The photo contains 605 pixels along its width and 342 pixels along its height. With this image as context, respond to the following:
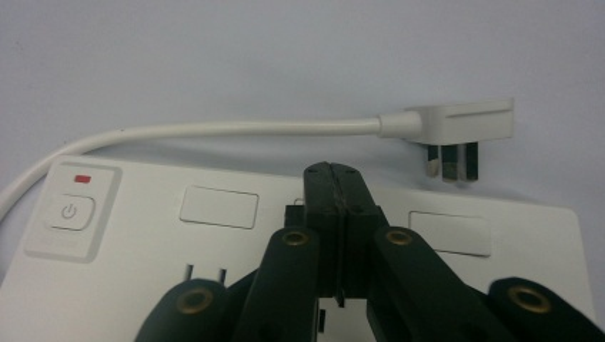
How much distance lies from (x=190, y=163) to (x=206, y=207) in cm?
4.3

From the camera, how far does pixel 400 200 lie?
121 millimetres

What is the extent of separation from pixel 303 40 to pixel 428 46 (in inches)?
2.81

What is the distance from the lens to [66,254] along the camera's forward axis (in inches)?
4.58

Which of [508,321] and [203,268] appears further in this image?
[203,268]

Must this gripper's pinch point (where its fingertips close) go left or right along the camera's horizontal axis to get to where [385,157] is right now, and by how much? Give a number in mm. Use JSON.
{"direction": "right", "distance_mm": 33}

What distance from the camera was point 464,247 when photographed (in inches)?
4.47

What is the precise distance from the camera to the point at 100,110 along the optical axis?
0.169 metres

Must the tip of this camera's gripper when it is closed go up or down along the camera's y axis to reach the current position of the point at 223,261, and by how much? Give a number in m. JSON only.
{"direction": "down", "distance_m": 0.027}

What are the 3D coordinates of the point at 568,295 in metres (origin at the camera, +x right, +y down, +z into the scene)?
(0.093, 0.044, 0.108)

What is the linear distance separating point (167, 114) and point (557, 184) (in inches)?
7.76

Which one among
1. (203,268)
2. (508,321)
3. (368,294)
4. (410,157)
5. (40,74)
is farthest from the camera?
(40,74)

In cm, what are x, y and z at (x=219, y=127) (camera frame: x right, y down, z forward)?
(-3.6, -1.9, 13.6)

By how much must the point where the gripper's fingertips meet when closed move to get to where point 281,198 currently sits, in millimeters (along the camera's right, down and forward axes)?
(-17, 5, 10)

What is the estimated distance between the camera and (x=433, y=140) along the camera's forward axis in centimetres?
12.4

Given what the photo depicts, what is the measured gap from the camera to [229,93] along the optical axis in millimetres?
169

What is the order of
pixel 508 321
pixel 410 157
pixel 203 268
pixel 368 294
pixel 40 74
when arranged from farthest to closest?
pixel 40 74 → pixel 410 157 → pixel 203 268 → pixel 368 294 → pixel 508 321

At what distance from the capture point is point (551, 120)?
156 mm

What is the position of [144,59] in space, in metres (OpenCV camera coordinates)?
(-0.091, -0.065, 0.179)

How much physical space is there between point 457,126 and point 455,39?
8.5 centimetres

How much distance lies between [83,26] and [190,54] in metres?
0.074

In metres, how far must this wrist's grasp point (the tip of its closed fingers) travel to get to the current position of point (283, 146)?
0.052

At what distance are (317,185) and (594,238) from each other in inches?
5.36

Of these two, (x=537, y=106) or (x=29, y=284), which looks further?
(x=537, y=106)

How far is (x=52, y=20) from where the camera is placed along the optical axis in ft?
0.630

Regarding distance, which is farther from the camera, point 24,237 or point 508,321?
point 24,237

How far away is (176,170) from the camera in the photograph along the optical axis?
128 mm
